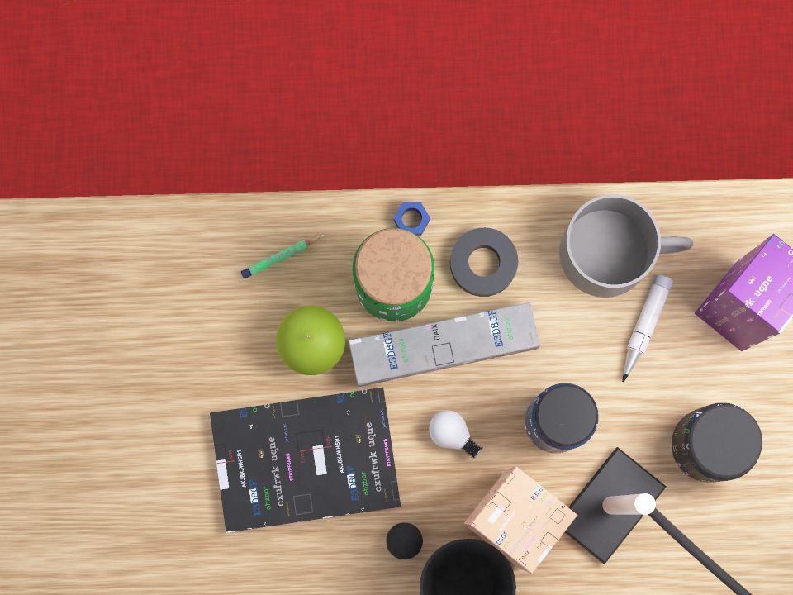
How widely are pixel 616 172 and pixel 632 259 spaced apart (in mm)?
783

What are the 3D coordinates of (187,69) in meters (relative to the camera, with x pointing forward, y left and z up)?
(2.686, 0.298, 0.327)

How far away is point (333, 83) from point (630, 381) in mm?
942

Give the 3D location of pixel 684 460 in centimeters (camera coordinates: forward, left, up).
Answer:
(182.0, -27.9, -15.8)

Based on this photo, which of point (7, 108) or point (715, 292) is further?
point (7, 108)

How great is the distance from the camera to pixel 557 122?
2.676m

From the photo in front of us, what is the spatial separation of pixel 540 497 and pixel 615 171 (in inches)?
41.40

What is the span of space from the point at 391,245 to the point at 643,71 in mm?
1023

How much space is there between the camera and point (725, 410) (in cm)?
177.7

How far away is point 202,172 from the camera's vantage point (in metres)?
2.669

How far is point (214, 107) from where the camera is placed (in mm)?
2680

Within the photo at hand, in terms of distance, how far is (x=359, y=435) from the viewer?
1873mm

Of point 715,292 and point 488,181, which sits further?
point 488,181

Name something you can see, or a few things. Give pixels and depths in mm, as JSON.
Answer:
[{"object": "box", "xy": [443, 345], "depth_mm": 1858}, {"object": "bulb", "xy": [453, 433], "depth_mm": 1849}]

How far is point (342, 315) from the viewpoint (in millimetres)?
1899

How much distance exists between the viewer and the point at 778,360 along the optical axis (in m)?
1.893

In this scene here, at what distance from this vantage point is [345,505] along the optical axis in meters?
1.865

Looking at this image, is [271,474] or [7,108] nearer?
[271,474]
